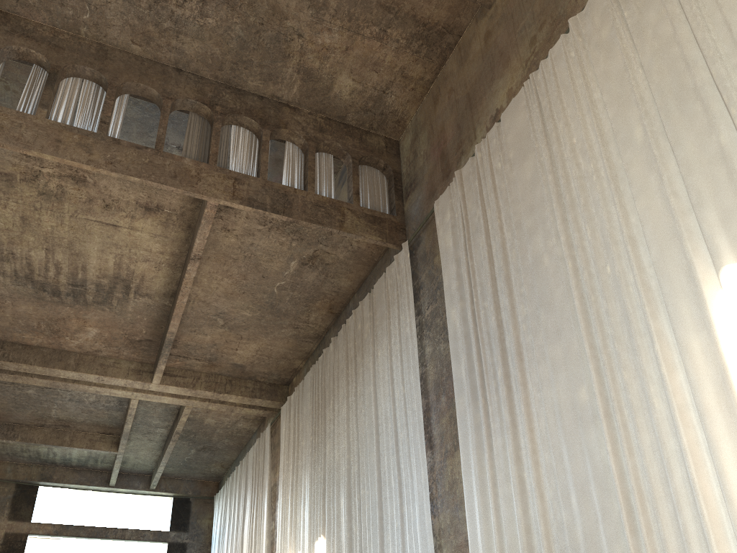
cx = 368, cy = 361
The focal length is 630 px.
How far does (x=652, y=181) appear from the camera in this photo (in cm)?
606

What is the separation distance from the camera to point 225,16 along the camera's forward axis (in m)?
10.5

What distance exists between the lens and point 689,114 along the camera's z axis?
5.77 metres

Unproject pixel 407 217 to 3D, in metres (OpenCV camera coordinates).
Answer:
(0.72, -2.72, 11.88)

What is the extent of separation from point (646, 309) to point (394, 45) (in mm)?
7624

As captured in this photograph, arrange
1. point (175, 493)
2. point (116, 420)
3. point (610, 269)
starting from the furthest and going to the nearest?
1. point (175, 493)
2. point (116, 420)
3. point (610, 269)

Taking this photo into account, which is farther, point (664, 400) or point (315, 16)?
point (315, 16)

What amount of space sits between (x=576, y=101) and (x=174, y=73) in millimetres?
7356

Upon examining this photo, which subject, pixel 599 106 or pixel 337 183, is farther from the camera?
pixel 337 183

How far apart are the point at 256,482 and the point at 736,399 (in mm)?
15314

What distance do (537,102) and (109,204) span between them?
7.43 meters

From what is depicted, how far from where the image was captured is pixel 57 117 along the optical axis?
10.2 meters

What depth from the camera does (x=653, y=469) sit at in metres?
5.46

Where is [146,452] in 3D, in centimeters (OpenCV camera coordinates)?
(-769, 313, 2192)

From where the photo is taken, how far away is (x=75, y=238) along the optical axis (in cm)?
1196

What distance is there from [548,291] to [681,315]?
6.42 ft

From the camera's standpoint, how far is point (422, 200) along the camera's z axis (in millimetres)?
11369

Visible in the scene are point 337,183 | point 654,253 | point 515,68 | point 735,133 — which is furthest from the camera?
point 337,183

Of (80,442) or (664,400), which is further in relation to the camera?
(80,442)

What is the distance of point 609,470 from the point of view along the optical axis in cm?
597

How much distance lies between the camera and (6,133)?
9.30 meters

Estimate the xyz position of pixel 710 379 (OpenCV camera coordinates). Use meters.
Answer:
(2.75, 0.14, 5.10)

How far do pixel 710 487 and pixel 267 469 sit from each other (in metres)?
14.0
